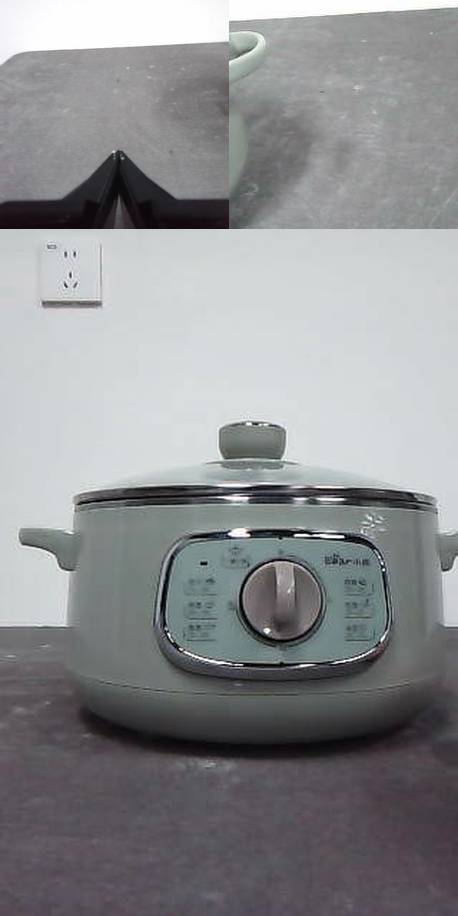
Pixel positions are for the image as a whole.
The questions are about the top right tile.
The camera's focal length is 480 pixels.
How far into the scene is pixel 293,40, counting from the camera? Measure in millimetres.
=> 695 millimetres
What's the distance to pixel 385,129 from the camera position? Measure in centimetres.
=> 44.5 centimetres
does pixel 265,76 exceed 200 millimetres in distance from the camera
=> yes
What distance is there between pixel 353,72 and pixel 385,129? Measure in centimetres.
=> 14.4 centimetres
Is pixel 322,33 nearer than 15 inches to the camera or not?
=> no
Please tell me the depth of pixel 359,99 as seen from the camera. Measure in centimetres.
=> 50.6 centimetres
